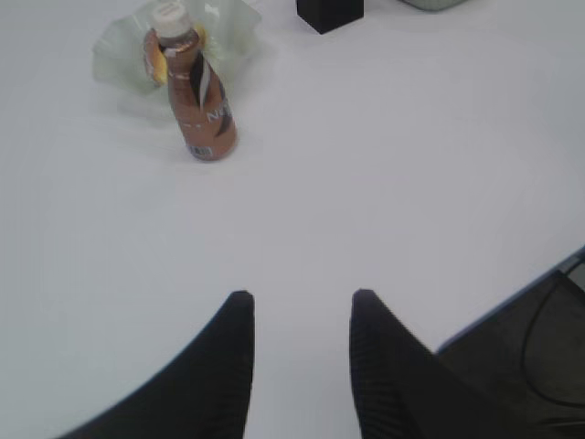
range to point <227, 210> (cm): 45.2
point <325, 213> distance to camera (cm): 43.5
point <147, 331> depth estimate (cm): 38.2
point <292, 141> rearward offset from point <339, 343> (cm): 14.6
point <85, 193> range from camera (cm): 49.1
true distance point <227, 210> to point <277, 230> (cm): 5.9
